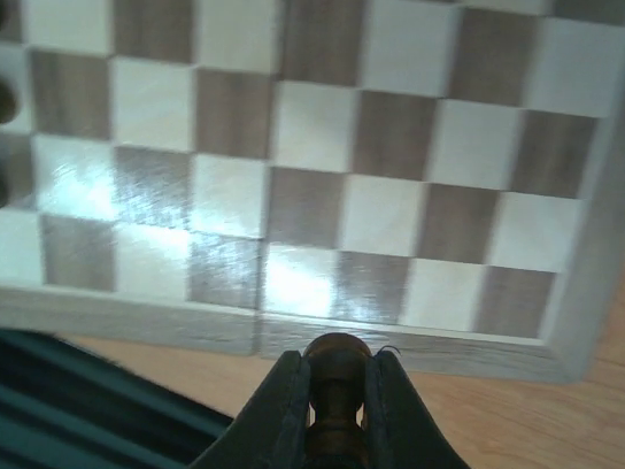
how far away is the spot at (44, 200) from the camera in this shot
I'd say 7.0 inches.
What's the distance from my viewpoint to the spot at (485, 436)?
It's about 9.1 inches away.
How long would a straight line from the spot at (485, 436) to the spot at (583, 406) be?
Around 2.0 inches, point to point.
